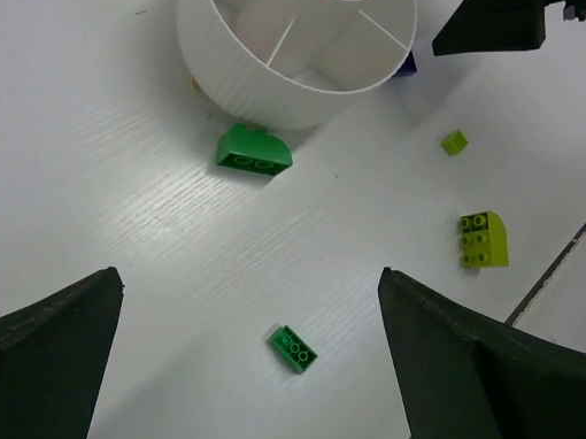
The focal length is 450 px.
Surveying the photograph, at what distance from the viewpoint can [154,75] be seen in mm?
316

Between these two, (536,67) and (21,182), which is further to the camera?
(536,67)

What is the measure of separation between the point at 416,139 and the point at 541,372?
365 millimetres

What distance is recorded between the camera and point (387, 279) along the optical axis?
5.67 inches

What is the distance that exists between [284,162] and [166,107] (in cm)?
9.3

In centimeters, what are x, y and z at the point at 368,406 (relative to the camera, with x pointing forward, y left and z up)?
(34.4, -5.7, -14.3)

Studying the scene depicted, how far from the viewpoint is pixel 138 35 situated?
1.037ft

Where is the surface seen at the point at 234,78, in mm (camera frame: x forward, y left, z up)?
(268, 35, 84)

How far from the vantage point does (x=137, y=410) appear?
10.86 inches

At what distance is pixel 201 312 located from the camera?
30.3 centimetres

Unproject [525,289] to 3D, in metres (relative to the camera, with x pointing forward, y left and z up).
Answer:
(0.435, -0.220, -0.066)

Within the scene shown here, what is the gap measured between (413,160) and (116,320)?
31.8 cm

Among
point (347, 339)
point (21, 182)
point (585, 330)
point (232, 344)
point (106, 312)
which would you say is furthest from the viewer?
point (585, 330)

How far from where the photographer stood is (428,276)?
0.39 metres

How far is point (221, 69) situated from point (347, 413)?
25.8cm

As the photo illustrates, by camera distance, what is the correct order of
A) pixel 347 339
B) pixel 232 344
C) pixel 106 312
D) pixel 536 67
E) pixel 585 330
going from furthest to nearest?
pixel 536 67
pixel 585 330
pixel 347 339
pixel 232 344
pixel 106 312

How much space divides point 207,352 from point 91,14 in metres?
0.25

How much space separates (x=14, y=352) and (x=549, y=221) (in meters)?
0.49

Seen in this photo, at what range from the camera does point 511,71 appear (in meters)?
0.48

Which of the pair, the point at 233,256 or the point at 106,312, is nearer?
the point at 106,312

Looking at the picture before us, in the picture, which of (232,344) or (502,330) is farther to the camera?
(232,344)

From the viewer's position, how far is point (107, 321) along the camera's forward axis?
13.4 centimetres

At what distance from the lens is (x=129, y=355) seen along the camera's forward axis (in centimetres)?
27.9
